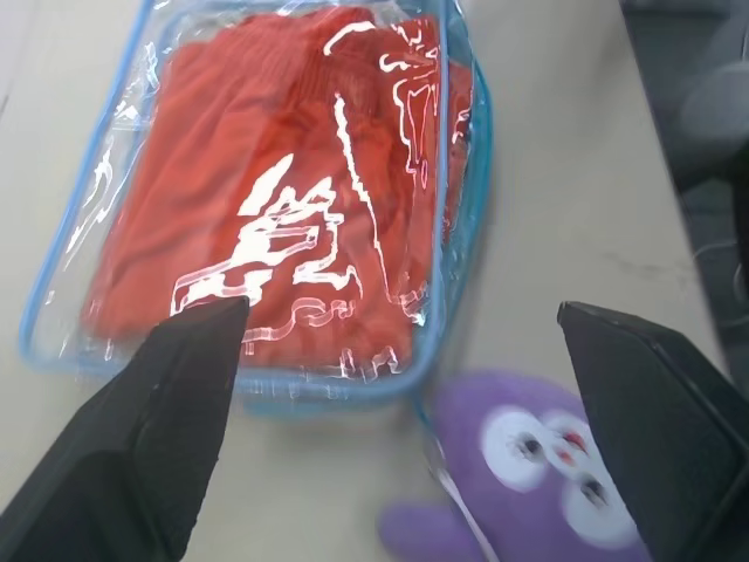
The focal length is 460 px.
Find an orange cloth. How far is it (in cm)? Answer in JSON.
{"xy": [284, 187], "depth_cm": 21.6}
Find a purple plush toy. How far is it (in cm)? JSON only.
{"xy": [523, 463], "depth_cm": 16.6}
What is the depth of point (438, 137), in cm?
22.5
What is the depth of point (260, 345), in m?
0.192
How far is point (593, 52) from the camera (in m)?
0.260
